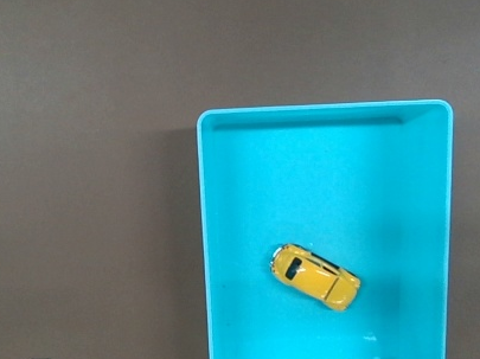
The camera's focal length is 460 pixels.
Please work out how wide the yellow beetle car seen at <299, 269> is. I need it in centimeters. Somewhere near 5 cm.
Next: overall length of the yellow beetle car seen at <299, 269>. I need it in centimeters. 10 cm or so.
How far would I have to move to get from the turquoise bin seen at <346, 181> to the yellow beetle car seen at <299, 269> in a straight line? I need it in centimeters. Just about 12 cm.
